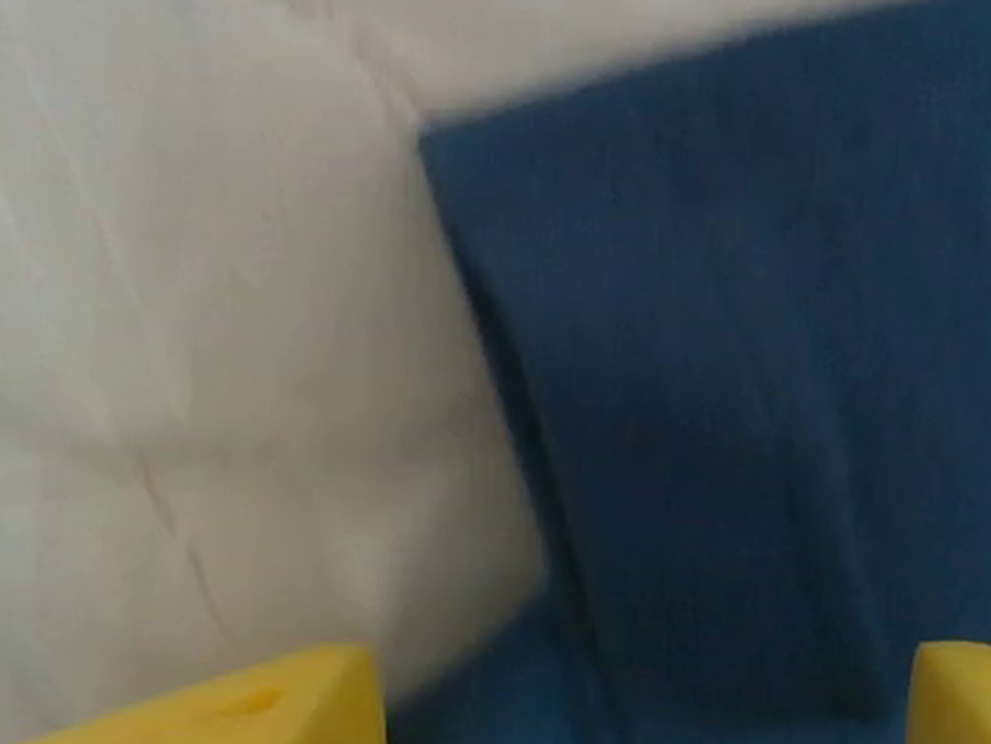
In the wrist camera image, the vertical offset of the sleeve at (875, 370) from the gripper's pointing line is 1.9 cm up.
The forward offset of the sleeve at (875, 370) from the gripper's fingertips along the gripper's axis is 2.4 cm.
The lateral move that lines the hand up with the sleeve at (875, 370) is 2.3 cm right.
